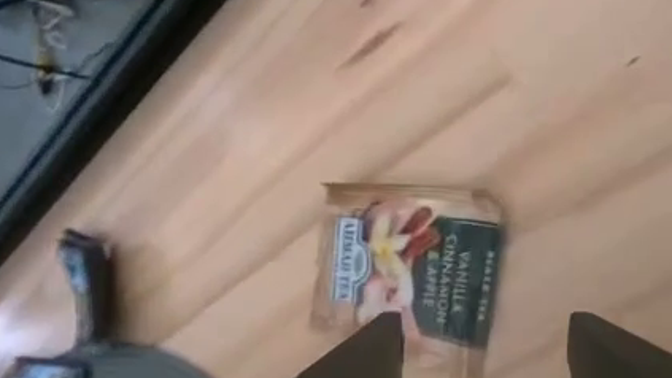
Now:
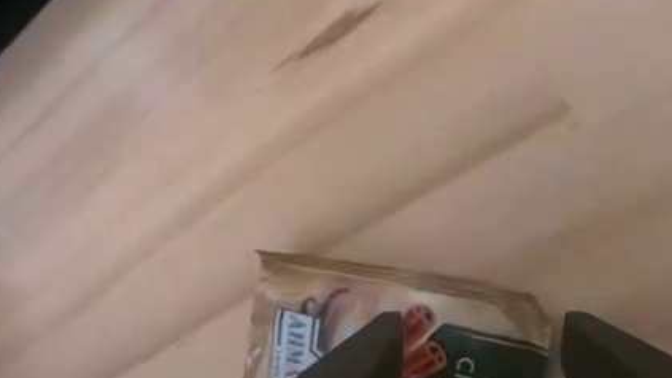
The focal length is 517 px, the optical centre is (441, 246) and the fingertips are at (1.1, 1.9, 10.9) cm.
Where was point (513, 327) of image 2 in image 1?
[479, 214]
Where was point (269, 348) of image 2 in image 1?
[332, 243]
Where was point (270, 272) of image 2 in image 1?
[332, 197]
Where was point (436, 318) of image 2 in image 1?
[433, 213]
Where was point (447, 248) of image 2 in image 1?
[441, 171]
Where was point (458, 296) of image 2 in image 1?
[446, 197]
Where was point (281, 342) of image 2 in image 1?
[340, 238]
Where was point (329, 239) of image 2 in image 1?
[370, 173]
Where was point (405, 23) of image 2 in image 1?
[414, 35]
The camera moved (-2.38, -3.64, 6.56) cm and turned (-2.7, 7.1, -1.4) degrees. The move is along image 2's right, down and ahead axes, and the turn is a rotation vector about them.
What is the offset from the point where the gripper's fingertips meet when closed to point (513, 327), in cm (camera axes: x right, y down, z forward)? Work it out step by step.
Match in image 1: (479, 214)
Lens distortion: small
With the camera's turn undone = (479, 214) rotated by (2.7, -7.1, 1.4) degrees = (416, 190)
Shift in y = 190 - 327 = -137 px
Pixels from centre = 190 - 246 = -56 px
Depth = (focal length * move down - pixels from centre * move ahead) / shift = (517 * (-3.64) - (-56) * 6.56) / (-137) = (-1881.88 - (-367.36)) / (-137) = -1514.52 / (-137) = 11.1 cm
Right of the camera = (x - centre x) * depth / focal length = (513 - 441) * 11.1 / 517 = 1.5 cm
Down from the camera = (y - centre y) * depth / focal length = (327 - 246) * 11.1 / 517 = 1.7 cm
From the fingertips = (right, down, depth) - fingertips = (1.5, 1.7, 11.1) - (1.1, 1.9, 10.9) = (0.4, -0.2, 0.2) cm
Between the fingers? yes
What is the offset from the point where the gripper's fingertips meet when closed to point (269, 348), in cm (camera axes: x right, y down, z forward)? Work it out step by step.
Match in image 1: (332, 243)
Lens distortion: small
With the camera's turn undone = (332, 243) rotated by (2.7, -7.1, 1.4) degrees = (263, 214)
Shift in y = 214 - 348 = -134 px
Pixels from centre = 214 - 246 = -32 px
Depth = (focal length * move down - pixels from centre * move ahead) / shift = (517 * (-3.64) - (-32) * 6.56) / (-134) = (-1881.88 - (-209.92)) / (-134) = -1671.96 / (-134) = 12.5 cm
Right of the camera = (x - centre x) * depth / focal length = (269 - 441) * 12.5 / 517 = -4.2 cm
Down from the camera = (y - centre y) * depth / focal length = (348 - 246) * 12.5 / 517 = 2.5 cm
From the fingertips = (right, down, depth) - fingertips = (-4.2, 2.5, 12.5) - (1.1, 1.9, 10.9) = (-5.3, 0.6, 1.6) cm
Between the fingers? no
